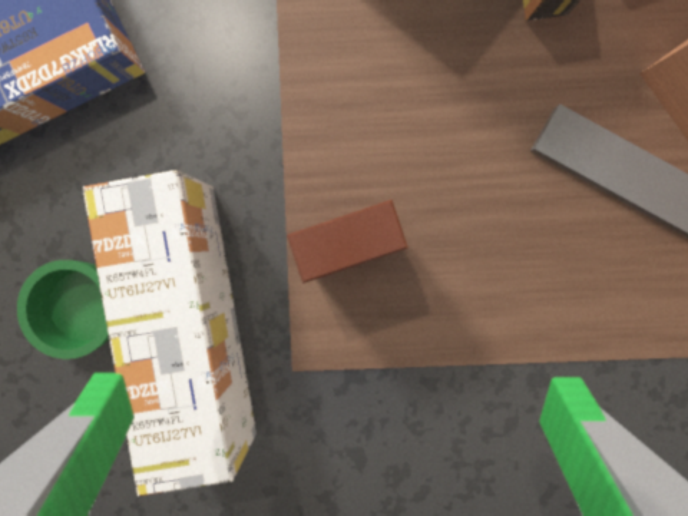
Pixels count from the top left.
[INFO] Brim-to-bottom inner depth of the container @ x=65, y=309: 1.3 cm
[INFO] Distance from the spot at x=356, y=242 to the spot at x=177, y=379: 7.7 cm
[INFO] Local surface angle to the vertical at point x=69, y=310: 90°
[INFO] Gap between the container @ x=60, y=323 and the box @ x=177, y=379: 0.9 cm
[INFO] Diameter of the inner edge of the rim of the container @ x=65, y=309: 3.2 cm
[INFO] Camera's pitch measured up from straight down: 1°
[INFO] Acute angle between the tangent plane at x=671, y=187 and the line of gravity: 90°
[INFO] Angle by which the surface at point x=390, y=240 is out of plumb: 90°
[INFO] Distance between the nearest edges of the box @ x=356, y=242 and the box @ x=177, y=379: 3.4 cm
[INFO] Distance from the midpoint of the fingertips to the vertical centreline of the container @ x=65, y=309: 11.1 cm
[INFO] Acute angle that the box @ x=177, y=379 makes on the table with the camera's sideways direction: 80°
